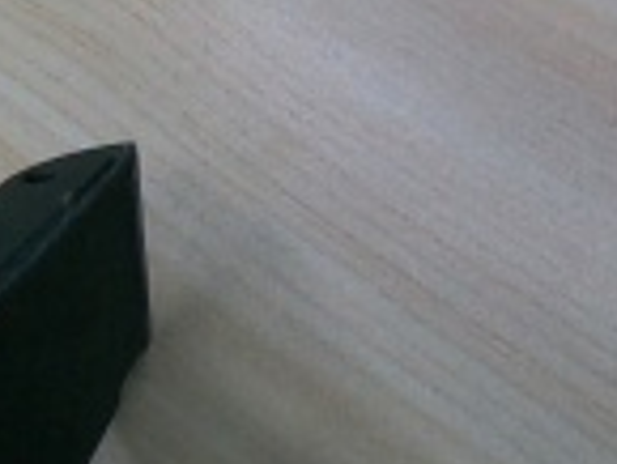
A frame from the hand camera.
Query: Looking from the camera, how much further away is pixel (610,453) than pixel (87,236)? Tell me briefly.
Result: With pixel (87,236) set to zero depth, pixel (610,453) sits at 23 mm.
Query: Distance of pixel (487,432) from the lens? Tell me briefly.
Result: The distance between the lens and pixel (487,432) is 99 mm.
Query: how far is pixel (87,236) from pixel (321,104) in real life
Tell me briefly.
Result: The 3D distance between pixel (321,104) and pixel (87,236) comes to 49 mm.
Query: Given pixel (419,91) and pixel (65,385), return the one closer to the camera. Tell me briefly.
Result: In the depth comparison of pixel (419,91) and pixel (65,385), the closer one is pixel (65,385).
